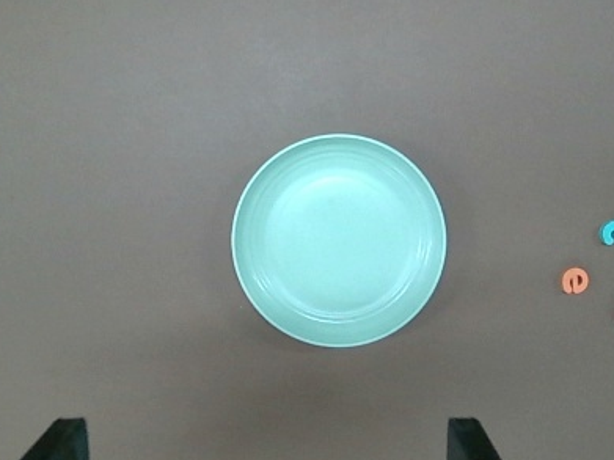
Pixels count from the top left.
Next, the distance between the point at (x=156, y=294) and the point at (x=269, y=162). (Unit: inches) Just the number.

6.7

Next, the distance between the point at (x=451, y=380) and the point at (x=52, y=131). (Unit: inches) Just the number.

17.8

Next, the distance between the point at (x=29, y=314) and the point at (x=200, y=66). (Unit: inches) Just the number.

11.4

Find the distance between the point at (x=426, y=66) and the camera. (Unit: inches) Just the number.

22.4

How far off is the point at (x=52, y=131) from whoever took this picture? (Unit: inches) Just the number.

22.6

